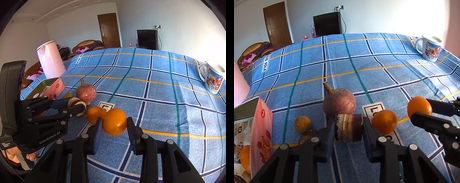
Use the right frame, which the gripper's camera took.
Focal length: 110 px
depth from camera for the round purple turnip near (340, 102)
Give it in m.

0.135 m

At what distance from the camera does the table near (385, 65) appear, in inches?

10.8 in

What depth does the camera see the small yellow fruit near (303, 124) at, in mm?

132 mm

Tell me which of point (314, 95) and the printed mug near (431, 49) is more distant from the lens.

The printed mug near (431, 49)

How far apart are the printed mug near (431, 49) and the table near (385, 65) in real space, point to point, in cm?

23.5 cm

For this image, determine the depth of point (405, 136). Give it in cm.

12.6 cm

